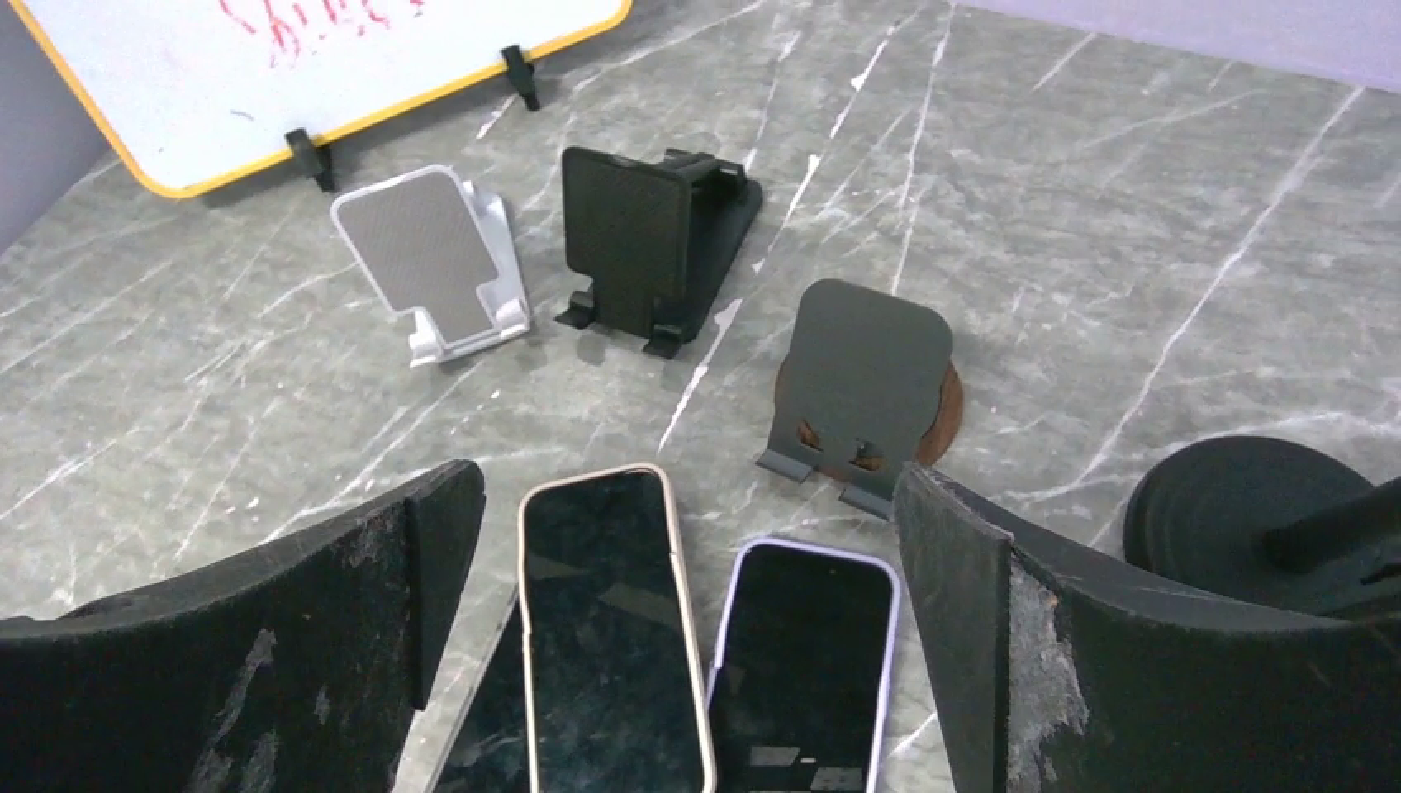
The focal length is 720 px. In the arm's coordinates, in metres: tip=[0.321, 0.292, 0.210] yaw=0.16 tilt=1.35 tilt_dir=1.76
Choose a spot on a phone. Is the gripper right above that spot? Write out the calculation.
Phone: at (615, 693)
Where the gripper would land: (756, 632)
Gap right in the image: about -0.061 m
Gap up in the image: about -0.026 m
Image right, in the arm's axes = (cos(yaw), sin(yaw)) = (cos(0.16), sin(0.16)) = (0.987, 0.159)
Image up, in the arm's axes = (-sin(yaw), cos(yaw)) = (-0.159, 0.987)
Move = gap right * image right + gap up * image up = -0.061 * (0.987, 0.159) + (-0.026) * (-0.159, 0.987) = (-0.056, -0.035) m
Goal = tip + move = (0.321, 0.292) + (-0.056, -0.035) = (0.265, 0.257) m
Distance to move = sqrt((-0.056)^2 + (-0.035)^2) = 0.066 m
Lined up (within 0.02 m)? 0.066 >= 0.02, so no
